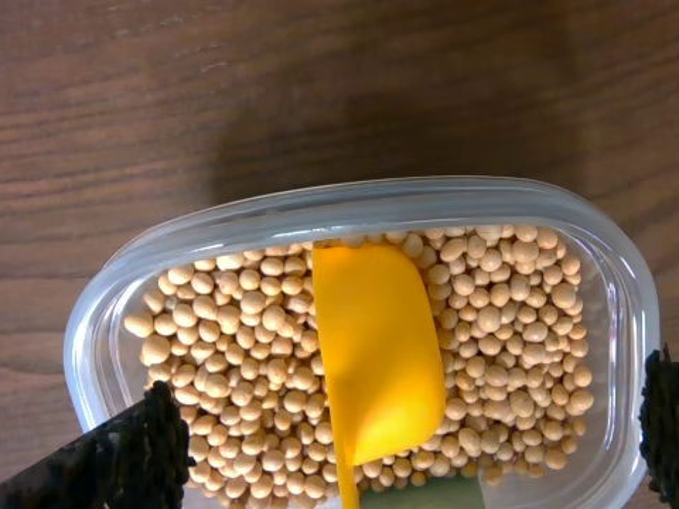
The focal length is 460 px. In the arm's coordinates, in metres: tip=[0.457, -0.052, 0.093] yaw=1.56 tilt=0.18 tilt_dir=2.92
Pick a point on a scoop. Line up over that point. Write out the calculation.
Scoop: at (375, 318)
Where the gripper would land: (392, 341)
Gap right in the image ≈ -0.005 m
Gap up in the image ≈ 0.007 m
Image right, in the arm's axes = (cos(yaw), sin(yaw)) = (cos(1.56), sin(1.56)) = (0.011, 1.000)
Image up, in the arm's axes = (-sin(yaw), cos(yaw)) = (-1.000, 0.011)
Move = gap right × image right + gap up × image up = -0.005 × (0.011, 1.000) + 0.007 × (-1.000, 0.011) = (-0.007, -0.005) m
New position = tip + move = (0.457, -0.052) + (-0.007, -0.005) = (0.450, -0.057) m
Distance to move = √((-0.007)² + (-0.005)²) = 0.009 m
Lined up before the move (within 0.02 m)? 0.009 < 0.02, so yes
